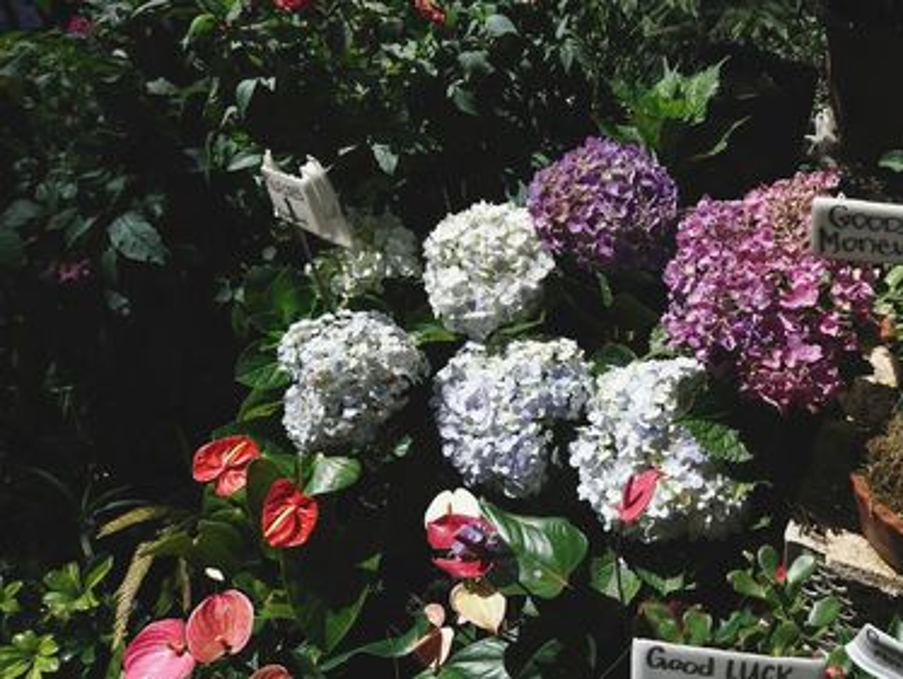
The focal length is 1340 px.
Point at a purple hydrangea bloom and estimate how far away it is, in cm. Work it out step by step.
Pixel: (766, 296)
Opposite edges: (727, 201), (814, 409)
Apparent size = √((814 − 727)² + (409 − 201)²) = 225 px
Actual size ≈ 19.8 cm
Distance = focal length × actual size ÷ apparent size = 1340 × 19.8 ÷ 225 = 117.9 cm
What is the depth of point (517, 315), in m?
1.33
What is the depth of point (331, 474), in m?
1.27
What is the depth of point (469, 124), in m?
1.51
